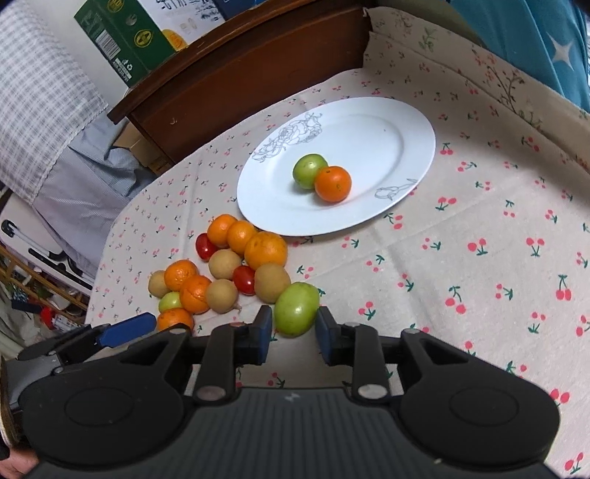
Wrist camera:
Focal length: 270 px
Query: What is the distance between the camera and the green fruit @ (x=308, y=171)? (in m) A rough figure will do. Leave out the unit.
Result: 0.23
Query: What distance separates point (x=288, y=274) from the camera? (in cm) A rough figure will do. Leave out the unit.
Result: 19
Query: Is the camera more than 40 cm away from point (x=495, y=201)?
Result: no
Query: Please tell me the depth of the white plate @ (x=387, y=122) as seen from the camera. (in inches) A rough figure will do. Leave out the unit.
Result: 10
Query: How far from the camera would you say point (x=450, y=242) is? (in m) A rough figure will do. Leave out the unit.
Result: 0.16
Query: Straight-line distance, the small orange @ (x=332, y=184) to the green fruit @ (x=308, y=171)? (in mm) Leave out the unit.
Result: 32
